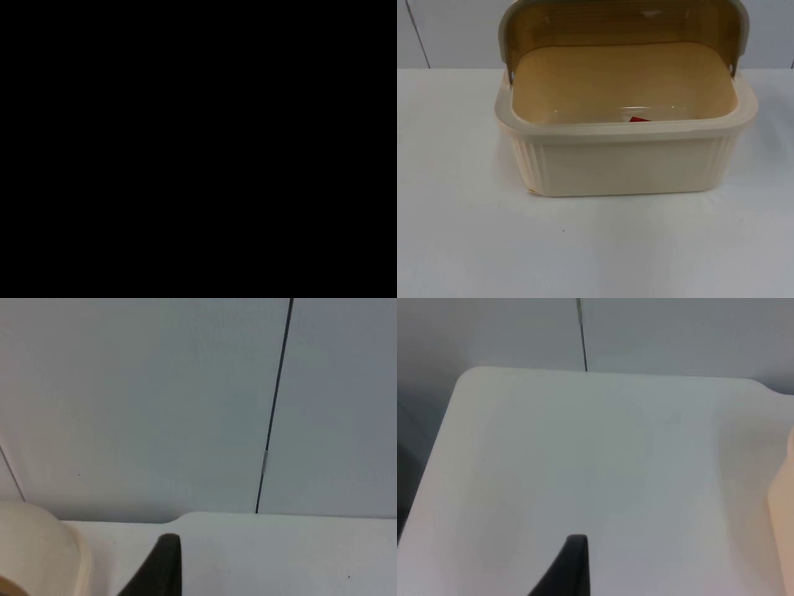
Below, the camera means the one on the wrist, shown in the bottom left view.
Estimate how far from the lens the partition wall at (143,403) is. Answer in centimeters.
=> 50.3 cm
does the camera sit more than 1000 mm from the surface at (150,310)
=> No
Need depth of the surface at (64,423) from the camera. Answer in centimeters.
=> 53.3 cm
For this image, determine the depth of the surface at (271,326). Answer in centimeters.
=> 42.0 cm
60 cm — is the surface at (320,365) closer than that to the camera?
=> Yes
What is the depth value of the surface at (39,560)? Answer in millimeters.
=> 339 mm
